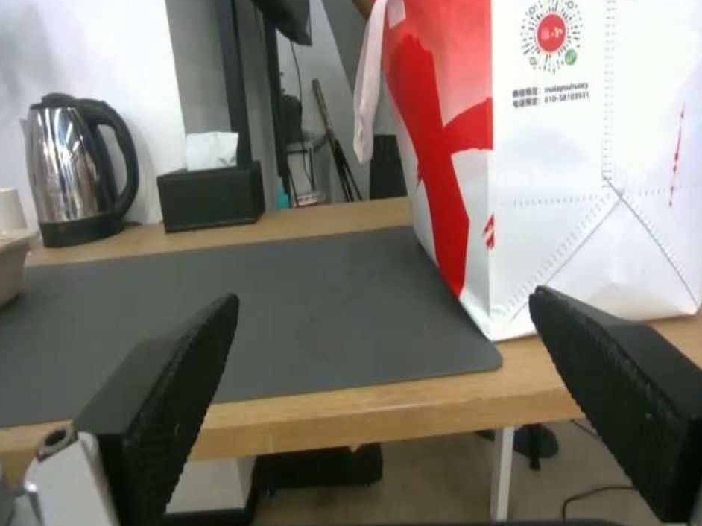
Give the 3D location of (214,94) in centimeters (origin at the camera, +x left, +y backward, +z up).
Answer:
(37.4, -100.3, 34.4)

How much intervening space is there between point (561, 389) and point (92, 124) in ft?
3.013

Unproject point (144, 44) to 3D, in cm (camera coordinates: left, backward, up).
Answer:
(45.7, -80.8, 36.3)

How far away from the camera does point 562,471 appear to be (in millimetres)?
1289

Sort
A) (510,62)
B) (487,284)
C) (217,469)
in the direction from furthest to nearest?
(217,469)
(487,284)
(510,62)

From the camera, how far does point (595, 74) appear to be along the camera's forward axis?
266 mm

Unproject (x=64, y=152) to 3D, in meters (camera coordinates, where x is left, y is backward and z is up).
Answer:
(0.575, -0.734, 0.167)

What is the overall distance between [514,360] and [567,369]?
20.2 centimetres

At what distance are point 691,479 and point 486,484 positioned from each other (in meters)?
1.384

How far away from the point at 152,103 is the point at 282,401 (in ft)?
2.559

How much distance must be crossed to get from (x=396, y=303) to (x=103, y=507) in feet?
1.146

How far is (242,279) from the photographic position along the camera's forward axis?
0.503 meters

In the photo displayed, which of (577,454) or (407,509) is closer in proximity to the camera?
(407,509)

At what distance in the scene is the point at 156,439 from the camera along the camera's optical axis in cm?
7.4

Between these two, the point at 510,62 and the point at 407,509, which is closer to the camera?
the point at 510,62

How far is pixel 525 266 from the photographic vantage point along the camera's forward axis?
298 mm

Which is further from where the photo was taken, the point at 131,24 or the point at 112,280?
the point at 131,24

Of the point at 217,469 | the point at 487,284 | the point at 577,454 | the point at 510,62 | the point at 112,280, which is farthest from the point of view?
the point at 577,454

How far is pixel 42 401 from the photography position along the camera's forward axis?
1.000 ft

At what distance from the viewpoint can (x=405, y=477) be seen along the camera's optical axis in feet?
4.303

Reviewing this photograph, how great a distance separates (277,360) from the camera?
324 millimetres

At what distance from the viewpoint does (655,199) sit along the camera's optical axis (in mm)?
278

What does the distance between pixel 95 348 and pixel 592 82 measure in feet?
1.590
